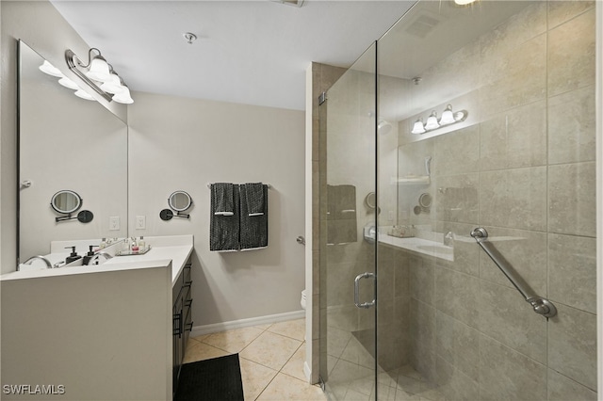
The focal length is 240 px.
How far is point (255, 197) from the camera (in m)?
2.555
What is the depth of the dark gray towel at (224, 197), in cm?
246.3
